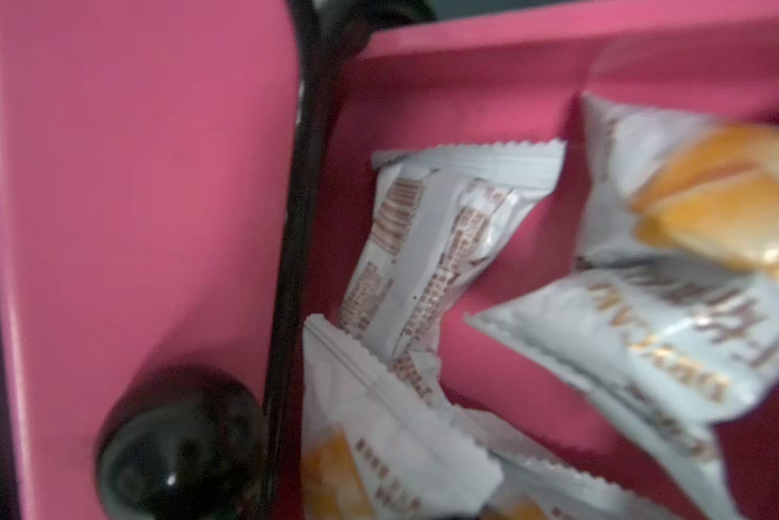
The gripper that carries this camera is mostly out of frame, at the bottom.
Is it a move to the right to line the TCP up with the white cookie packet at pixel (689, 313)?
yes
